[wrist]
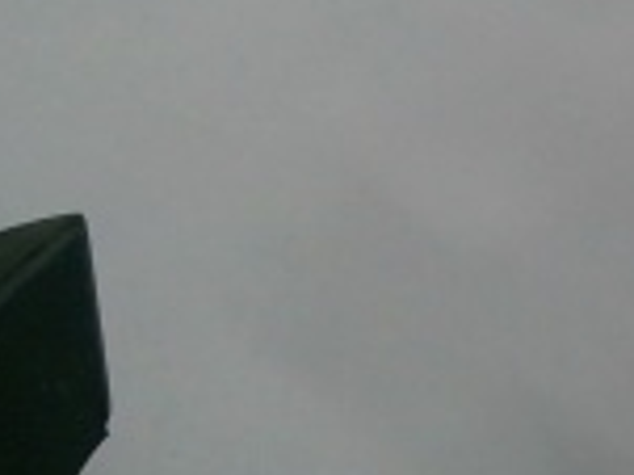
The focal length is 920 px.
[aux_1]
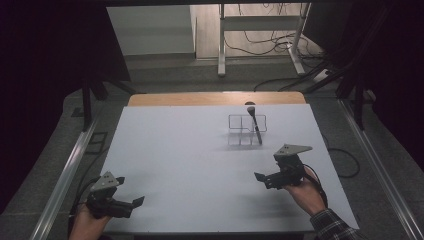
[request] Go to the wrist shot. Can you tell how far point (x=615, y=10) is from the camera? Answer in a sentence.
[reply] I'd estimate 20.6 cm.
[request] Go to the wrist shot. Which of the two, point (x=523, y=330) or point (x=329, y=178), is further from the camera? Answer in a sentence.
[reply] Point (x=329, y=178) is more distant.
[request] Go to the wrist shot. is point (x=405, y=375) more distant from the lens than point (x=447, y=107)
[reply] no
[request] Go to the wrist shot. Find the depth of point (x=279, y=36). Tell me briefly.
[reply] Looks like 22.5 cm.
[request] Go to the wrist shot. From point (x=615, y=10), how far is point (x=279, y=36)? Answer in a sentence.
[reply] My estimate is 8.1 cm.
